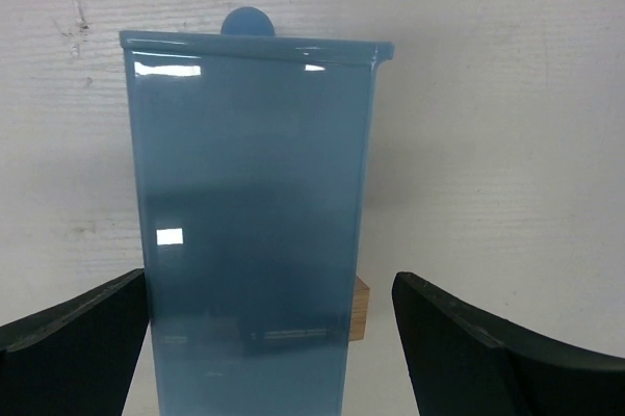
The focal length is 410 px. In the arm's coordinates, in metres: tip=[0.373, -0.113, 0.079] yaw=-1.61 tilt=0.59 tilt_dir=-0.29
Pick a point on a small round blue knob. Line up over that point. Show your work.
Small round blue knob: at (249, 21)
Spot straight below the gripper: (272, 279)
Offset right in the image ≈ -0.003 m
Offset up in the image ≈ 0.095 m
Image right, in the arm's axes = (cos(yaw), sin(yaw)) = (cos(-1.61), sin(-1.61)) = (-0.039, -0.999)
Image up, in the arm's axes = (-sin(yaw), cos(yaw)) = (0.999, -0.039)
Move = offset right · image right + offset up · image up = -0.003 · (-0.039, -0.999) + 0.095 · (0.999, -0.039) = (0.095, -0.001) m
Target = tip + move = (0.373, -0.113) + (0.095, -0.001) = (0.468, -0.114) m
Length of the move = √(0.095² + (-0.001)²) = 0.095 m
Lined up already (within 0.02 m)? 0.095 ≥ 0.02, so no
